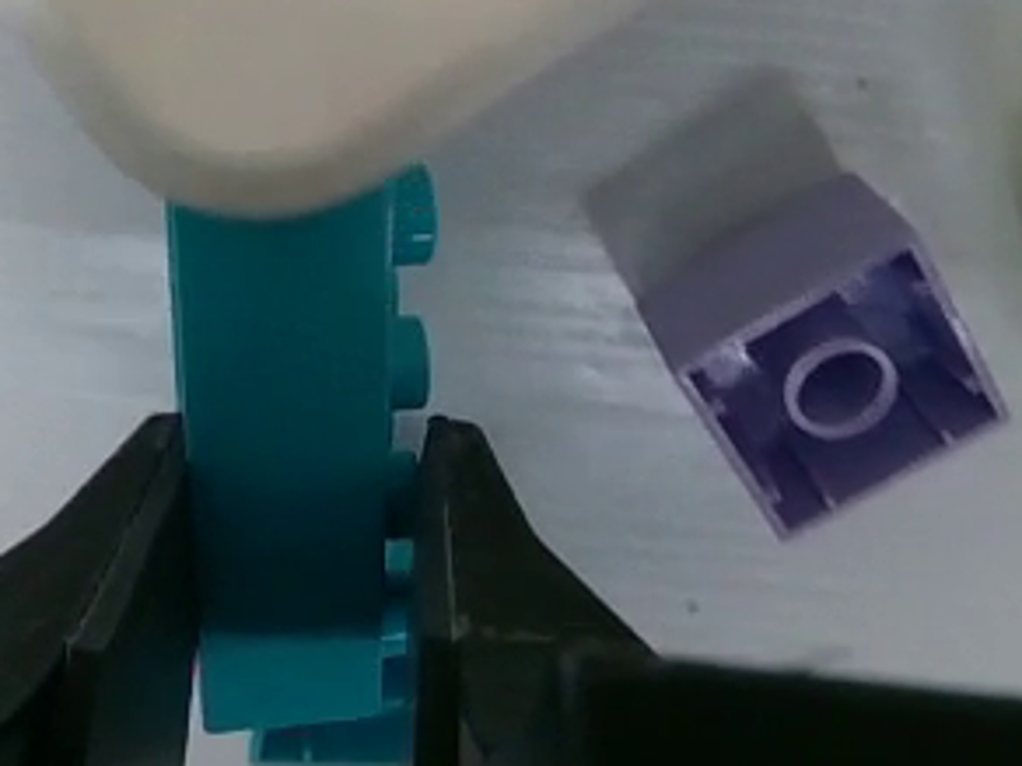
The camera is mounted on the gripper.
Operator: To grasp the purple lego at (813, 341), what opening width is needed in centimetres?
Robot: 3.1 centimetres
